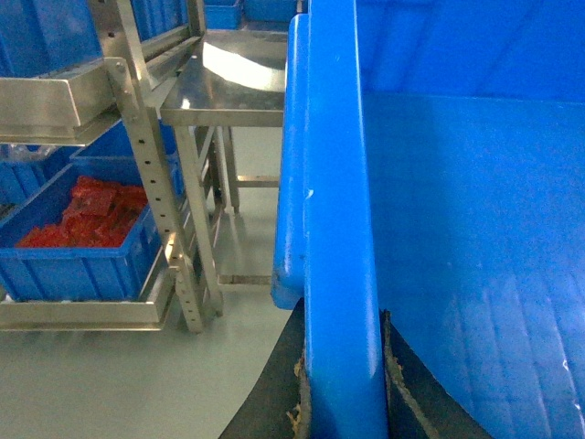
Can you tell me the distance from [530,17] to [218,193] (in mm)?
1444

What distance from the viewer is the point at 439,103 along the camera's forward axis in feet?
1.026

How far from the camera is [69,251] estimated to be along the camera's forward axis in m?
0.828

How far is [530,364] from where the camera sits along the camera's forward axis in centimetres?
22.8

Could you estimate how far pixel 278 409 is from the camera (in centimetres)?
6.3

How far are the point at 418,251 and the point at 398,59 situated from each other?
0.495 feet

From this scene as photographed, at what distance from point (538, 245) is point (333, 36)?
0.759 feet

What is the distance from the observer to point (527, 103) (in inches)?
12.47

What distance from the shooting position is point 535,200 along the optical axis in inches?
10.94

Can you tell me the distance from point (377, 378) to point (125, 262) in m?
0.891

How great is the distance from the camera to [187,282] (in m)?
1.038

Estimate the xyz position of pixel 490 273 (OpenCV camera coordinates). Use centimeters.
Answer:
(12.9, 3.1, 25.2)

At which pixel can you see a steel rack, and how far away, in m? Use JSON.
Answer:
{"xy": [156, 165], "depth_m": 0.781}

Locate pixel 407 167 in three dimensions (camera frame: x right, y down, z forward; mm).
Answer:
(81, -46, 283)

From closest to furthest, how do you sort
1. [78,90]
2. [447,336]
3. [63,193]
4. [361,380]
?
[361,380] → [447,336] → [78,90] → [63,193]

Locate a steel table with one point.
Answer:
(233, 87)

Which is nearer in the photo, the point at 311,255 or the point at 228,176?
the point at 311,255

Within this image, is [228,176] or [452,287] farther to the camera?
[228,176]

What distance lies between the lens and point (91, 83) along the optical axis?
23.20 inches
